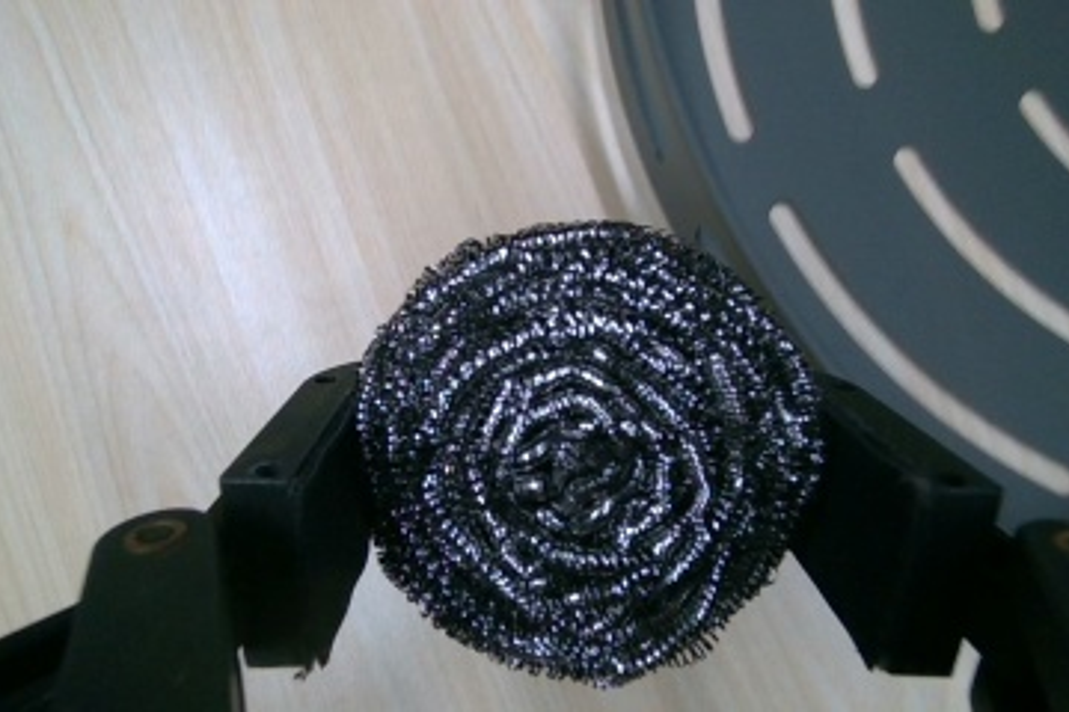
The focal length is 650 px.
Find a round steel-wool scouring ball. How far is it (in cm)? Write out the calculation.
Pixel: (586, 393)
Edges: (372, 342), (784, 548)
Apparent size = sqrt((784 - 372)**2 + (548 - 342)**2) = 461 px
Real size ~ 5.6 cm
Distance from the camera = focal length * real size / apparent size = 650 * 5.6 / 461 = 7.9 cm
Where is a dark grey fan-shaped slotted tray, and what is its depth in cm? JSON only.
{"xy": [889, 143], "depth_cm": 18.7}
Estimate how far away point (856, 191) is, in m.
0.187
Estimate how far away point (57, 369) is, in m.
0.189
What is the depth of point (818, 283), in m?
0.187
